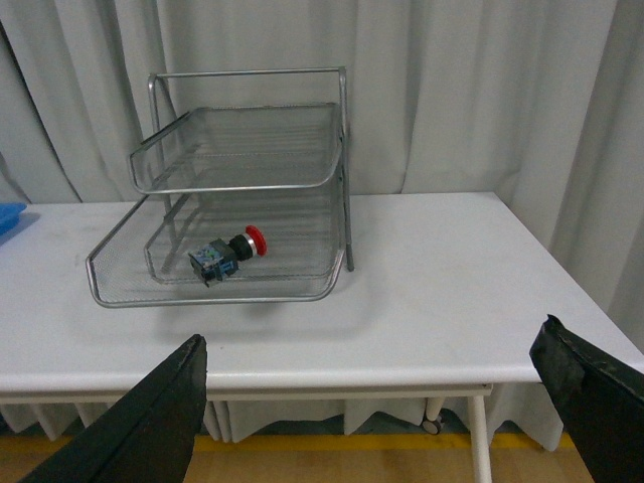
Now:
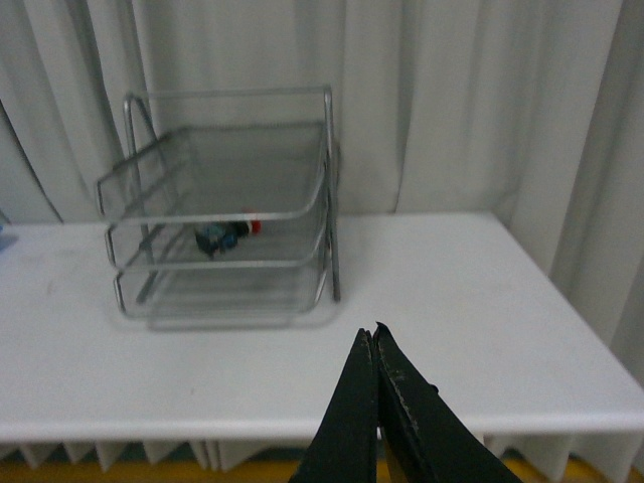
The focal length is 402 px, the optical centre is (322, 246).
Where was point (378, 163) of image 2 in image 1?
[387, 144]
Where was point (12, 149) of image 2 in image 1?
[35, 130]
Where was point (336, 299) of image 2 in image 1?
[350, 269]
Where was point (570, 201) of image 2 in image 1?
[568, 180]
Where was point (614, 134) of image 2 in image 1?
[611, 115]
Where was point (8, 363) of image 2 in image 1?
[46, 325]
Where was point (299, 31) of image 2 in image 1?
[313, 15]
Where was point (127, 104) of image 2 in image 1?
[151, 83]
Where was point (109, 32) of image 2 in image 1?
[132, 15]
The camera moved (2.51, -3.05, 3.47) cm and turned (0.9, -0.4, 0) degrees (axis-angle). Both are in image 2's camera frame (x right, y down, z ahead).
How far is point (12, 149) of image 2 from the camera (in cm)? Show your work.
In image 1: (35, 130)
Lens distortion: small
With the camera's turn undone = (35, 130) rotated by (-0.9, 0.4, 0) degrees = (40, 137)
Disparity in x = 40 - 12 = 28 px
Pixels from centre = 40 - 322 = -282 px
Depth = (focal length * move right - pixels from centre * move ahead) / disparity = (402 * 2.51 - (-282) * 3.47) / 28 = (1009.02 - (-978.54)) / 28 = 1987.56 / 28 = 71.0 cm
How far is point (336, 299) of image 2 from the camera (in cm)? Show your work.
In image 1: (350, 269)
Lens distortion: small
With the camera's turn undone = (350, 269) rotated by (-0.9, 0.4, 0) degrees = (353, 275)
Disparity in y = 275 - 299 = -24 px
Pixels from centre = 275 - 246 = 29 px
Depth = (focal length * move down - pixels from centre * move ahead) / disparity = (402 * (-3.05) - 29 * 3.47) / (-24) = (-1226.1 - 100.63) / (-24) = -1326.73 / (-24) = 55.3 cm
